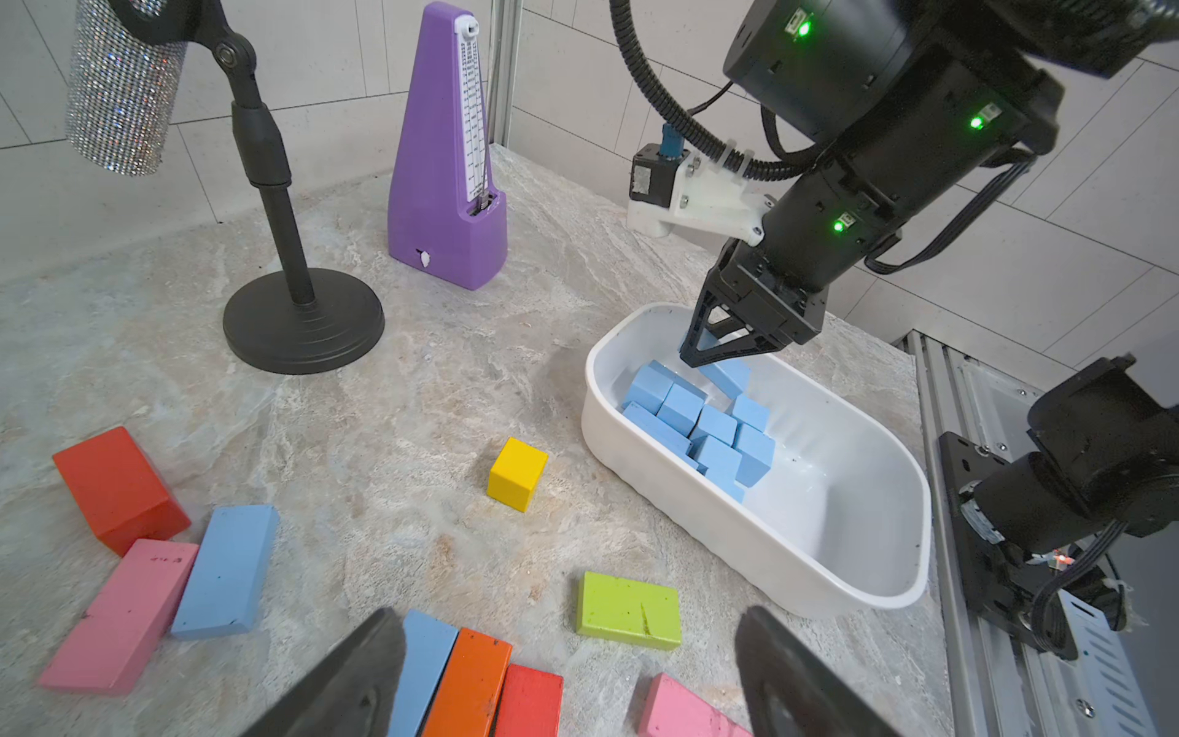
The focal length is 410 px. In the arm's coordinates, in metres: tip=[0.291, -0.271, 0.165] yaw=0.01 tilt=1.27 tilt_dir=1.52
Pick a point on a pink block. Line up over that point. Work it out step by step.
Pink block: at (104, 653)
Where the gripper would land: (509, 731)
Gap right in the picture ≈ -0.179 m
Gap up in the picture ≈ 0.018 m
Picture right, in the arm's axes = (cos(yaw), sin(yaw)) = (cos(0.01), sin(0.01)) = (1.000, 0.010)
Picture up, in the arm's axes = (-sin(yaw), cos(yaw)) = (-0.010, 1.000)
Move = gap right · picture right + gap up · picture up = -0.179 · (1.000, 0.010) + 0.018 · (-0.010, 1.000) = (-0.179, 0.016) m
Goal = tip + move = (0.291, -0.271) + (-0.179, 0.016) = (0.112, -0.255) m
Distance to move = √((-0.179)² + 0.016²) = 0.180 m
Already lined up (within 0.02 m)? 0.180 ≥ 0.02, so no
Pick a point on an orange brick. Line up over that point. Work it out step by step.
Orange brick: at (124, 500)
Where the gripper would land: (509, 731)
Gap right in the picture ≈ -0.202 m
Gap up in the picture ≈ 0.076 m
Picture right, in the arm's axes = (cos(yaw), sin(yaw)) = (cos(0.01), sin(0.01)) = (1.000, 0.010)
Picture up, in the arm's axes = (-sin(yaw), cos(yaw)) = (-0.010, 1.000)
Move = gap right · picture right + gap up · picture up = -0.202 · (1.000, 0.010) + 0.076 · (-0.010, 1.000) = (-0.203, 0.074) m
Goal = tip + move = (0.291, -0.271) + (-0.203, 0.074) = (0.088, -0.197) m
Distance to move = √((-0.203)² + 0.074²) = 0.216 m
Already lined up (within 0.02 m)? 0.216 ≥ 0.02, so no
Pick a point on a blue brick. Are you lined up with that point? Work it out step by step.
Blue brick: at (223, 592)
Where the gripper would land: (509, 731)
Gap right in the picture ≈ -0.146 m
Gap up in the picture ≈ 0.044 m
Picture right, in the arm's axes = (cos(yaw), sin(yaw)) = (cos(0.01), sin(0.01)) = (1.000, 0.010)
Picture up, in the arm's axes = (-sin(yaw), cos(yaw)) = (-0.010, 1.000)
Move = gap right · picture right + gap up · picture up = -0.146 · (1.000, 0.010) + 0.044 · (-0.010, 1.000) = (-0.146, 0.043) m
Goal = tip + move = (0.291, -0.271) + (-0.146, 0.043) = (0.145, -0.228) m
Distance to move = √((-0.146)² + 0.043²) = 0.152 m
Lined up (within 0.02 m)? 0.152 ≥ 0.02, so no
